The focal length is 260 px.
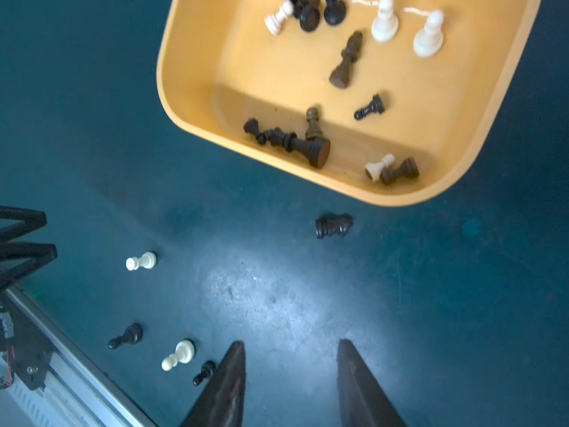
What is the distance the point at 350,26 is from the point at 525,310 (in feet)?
0.85

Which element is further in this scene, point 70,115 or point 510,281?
point 70,115

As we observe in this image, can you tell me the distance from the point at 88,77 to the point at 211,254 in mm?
291

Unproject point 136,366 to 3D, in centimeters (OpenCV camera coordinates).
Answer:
(-18.2, 17.4, 31.1)

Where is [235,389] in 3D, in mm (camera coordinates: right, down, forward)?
(-15, 51, 79)

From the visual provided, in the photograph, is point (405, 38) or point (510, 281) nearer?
point (510, 281)

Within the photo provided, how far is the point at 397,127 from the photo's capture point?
0.22 metres

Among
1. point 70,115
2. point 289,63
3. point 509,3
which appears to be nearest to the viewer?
point 509,3

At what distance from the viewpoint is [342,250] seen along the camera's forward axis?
235 mm

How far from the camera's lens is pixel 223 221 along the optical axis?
0.27m

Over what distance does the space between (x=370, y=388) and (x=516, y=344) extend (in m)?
0.20

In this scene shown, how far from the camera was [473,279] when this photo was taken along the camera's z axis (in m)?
0.20

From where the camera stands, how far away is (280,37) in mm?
253

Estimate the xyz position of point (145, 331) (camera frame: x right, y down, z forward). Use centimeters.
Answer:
(-16.8, 13.3, 30.7)

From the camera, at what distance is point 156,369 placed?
0.987 feet

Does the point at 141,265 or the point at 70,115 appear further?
the point at 70,115

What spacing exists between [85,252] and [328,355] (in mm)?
334

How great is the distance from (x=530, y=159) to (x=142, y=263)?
371 millimetres

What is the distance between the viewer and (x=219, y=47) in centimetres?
25.4

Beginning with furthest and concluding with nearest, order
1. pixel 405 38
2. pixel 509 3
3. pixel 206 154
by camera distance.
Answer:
pixel 206 154 → pixel 405 38 → pixel 509 3

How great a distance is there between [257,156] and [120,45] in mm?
286

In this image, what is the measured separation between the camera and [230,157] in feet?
0.90

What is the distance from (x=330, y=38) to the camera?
23.8 centimetres
